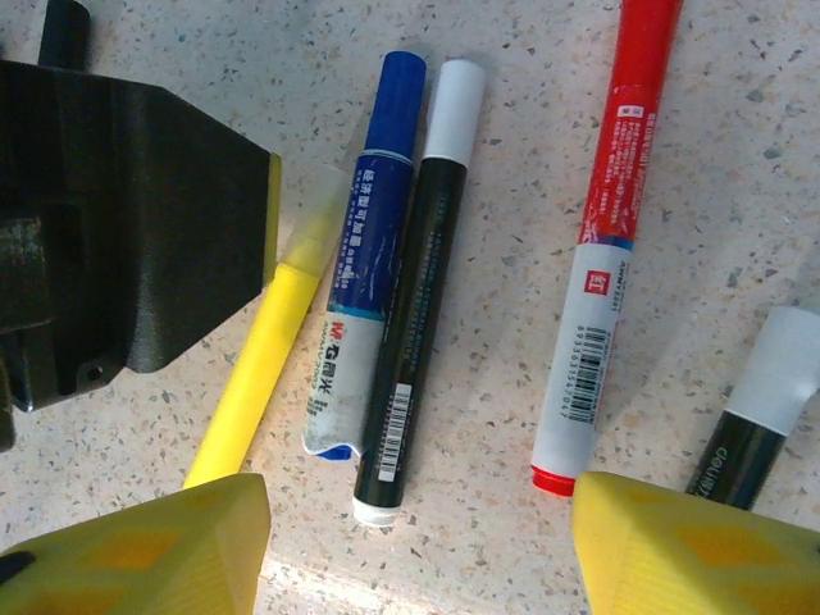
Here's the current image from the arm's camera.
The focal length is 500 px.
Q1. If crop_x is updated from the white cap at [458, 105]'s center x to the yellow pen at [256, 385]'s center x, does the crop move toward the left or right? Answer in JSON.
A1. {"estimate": "left"}

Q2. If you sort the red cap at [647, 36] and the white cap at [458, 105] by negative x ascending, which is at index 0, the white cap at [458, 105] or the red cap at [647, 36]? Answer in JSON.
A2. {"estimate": "the red cap"}

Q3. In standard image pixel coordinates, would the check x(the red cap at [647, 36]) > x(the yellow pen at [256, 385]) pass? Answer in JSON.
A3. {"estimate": "yes"}

